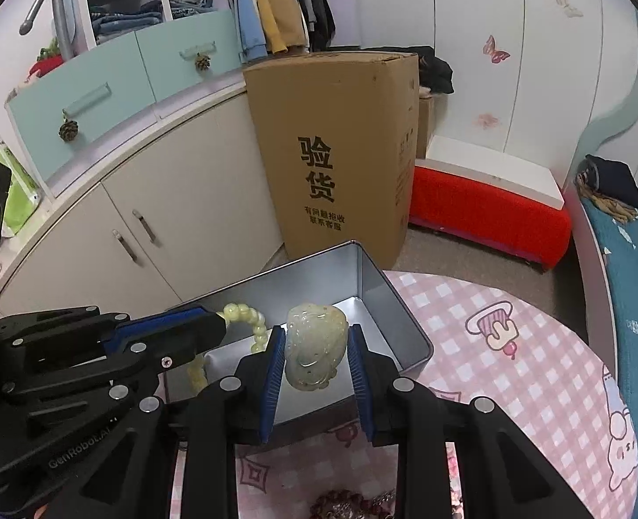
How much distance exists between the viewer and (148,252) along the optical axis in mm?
611

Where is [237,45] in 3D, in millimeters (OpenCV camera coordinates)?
(-274, -729, 687)

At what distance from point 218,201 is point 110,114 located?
43.5cm

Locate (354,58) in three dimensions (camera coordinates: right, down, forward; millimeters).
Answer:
(84, -469, 508)

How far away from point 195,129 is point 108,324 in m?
0.678

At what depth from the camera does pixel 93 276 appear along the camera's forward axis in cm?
47.5

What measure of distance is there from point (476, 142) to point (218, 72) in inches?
45.76

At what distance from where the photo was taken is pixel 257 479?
0.138 metres

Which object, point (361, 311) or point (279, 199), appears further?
point (279, 199)

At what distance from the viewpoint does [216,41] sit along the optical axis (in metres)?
0.614

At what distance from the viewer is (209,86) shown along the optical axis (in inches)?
27.34

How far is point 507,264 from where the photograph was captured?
3.471ft

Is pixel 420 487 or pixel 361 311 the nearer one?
pixel 420 487

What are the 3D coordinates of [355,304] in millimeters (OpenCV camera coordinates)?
(31, 37, 226)

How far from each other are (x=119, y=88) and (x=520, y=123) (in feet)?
4.951

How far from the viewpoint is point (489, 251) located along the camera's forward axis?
112.1cm

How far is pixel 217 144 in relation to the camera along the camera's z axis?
0.706 metres

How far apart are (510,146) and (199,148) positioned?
1314 millimetres

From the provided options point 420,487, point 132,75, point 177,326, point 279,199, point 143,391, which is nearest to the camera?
point 420,487

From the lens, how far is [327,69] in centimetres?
53.4

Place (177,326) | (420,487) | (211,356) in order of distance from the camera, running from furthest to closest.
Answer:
(211,356) → (177,326) → (420,487)

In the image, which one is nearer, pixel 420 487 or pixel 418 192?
pixel 420 487

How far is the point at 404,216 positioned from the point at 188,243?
0.784 meters
